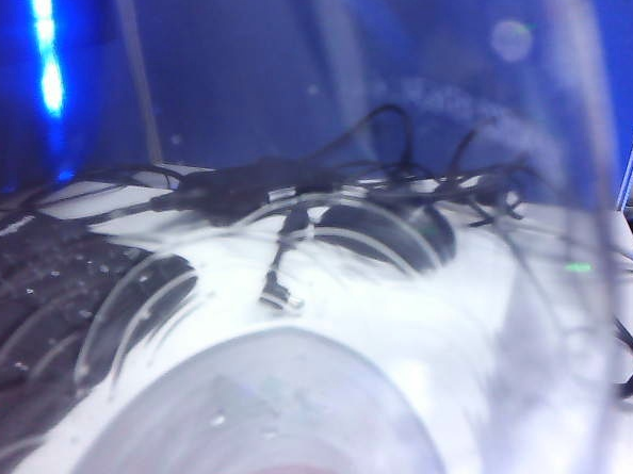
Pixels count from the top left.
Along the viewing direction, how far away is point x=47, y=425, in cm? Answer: Estimated at 21.8 centimetres.
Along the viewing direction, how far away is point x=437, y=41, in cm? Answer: Estimated at 46.3 centimetres.
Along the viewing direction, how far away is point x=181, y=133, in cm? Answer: Estimated at 65.9 centimetres.
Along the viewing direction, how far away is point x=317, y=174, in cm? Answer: Estimated at 45.3 centimetres.
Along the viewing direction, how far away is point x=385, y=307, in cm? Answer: Estimated at 29.9 centimetres.
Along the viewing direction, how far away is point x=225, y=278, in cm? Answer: Estimated at 32.9 centimetres.
